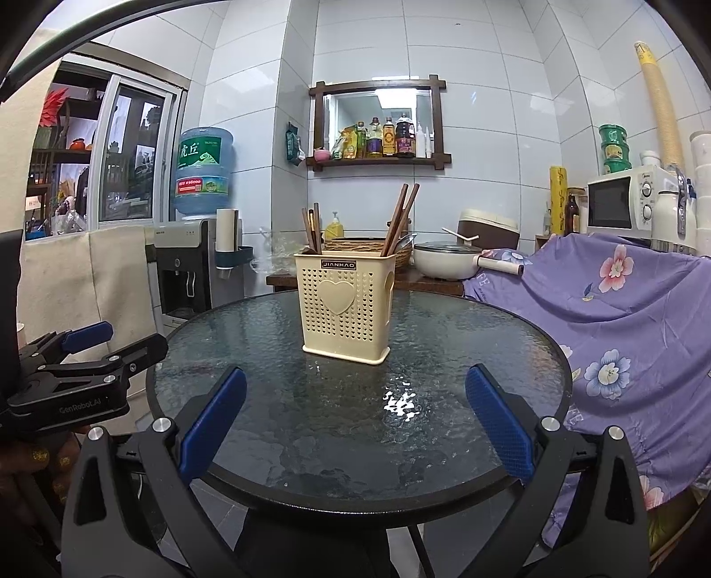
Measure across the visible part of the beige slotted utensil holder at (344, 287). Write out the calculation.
Actual span ~ 13.7 cm
Opposite edges: (300, 304), (390, 309)
Span in pixels = sqrt((390 - 300)**2 + (309 - 304)**2) = 90 px
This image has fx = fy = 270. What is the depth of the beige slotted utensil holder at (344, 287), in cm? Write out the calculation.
Depth = focal length * actual span / span in pixels = 270 * 13.7 / 90 = 41.1 cm
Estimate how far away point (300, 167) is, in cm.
136.4
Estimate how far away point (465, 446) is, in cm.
21.5
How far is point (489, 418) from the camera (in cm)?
8.9
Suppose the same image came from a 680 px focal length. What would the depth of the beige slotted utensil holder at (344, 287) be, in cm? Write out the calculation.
Depth = focal length * actual span / span in pixels = 680 * 13.7 / 90 = 103.5 cm
